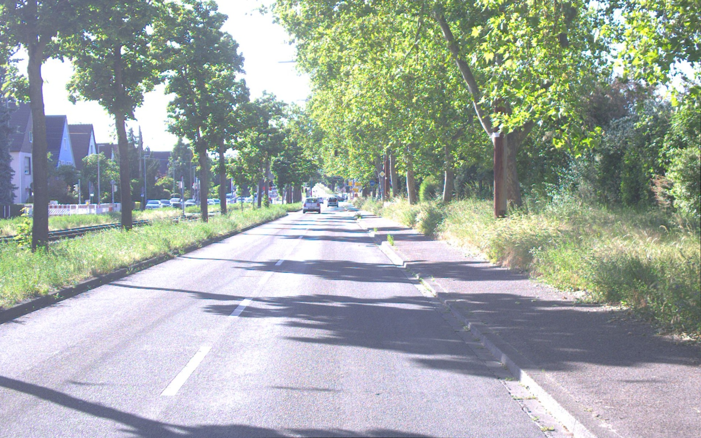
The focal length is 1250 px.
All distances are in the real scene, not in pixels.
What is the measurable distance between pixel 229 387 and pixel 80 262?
1227 cm

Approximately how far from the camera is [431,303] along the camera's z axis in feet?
56.1

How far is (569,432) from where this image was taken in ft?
26.4

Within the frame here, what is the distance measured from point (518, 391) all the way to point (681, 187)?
26.8 metres

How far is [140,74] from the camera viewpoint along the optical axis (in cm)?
3408

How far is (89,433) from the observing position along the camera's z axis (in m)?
7.94

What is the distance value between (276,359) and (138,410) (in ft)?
9.20

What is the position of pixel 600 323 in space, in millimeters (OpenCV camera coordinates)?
(2684, 1153, 13289)

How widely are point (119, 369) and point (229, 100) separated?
42.1 meters

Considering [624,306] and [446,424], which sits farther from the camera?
[624,306]

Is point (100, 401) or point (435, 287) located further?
point (435, 287)

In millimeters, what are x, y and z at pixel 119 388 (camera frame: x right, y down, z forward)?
(-1797, 1358, 9831)

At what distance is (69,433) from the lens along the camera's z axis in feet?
26.0

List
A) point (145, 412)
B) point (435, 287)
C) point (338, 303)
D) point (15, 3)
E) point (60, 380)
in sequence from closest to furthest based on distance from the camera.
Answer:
point (145, 412)
point (60, 380)
point (338, 303)
point (435, 287)
point (15, 3)

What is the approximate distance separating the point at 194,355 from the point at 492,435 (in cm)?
446

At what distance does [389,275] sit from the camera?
2311 cm

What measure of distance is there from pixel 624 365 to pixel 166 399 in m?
3.75

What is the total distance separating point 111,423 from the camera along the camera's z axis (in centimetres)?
837

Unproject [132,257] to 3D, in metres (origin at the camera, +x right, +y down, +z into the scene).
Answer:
(-4.25, 0.84, 24.68)

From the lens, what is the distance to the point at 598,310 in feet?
48.5

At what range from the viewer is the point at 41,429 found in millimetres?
8136

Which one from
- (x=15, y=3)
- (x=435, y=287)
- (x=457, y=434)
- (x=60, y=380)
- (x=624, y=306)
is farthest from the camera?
(x=15, y=3)

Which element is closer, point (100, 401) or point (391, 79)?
point (100, 401)
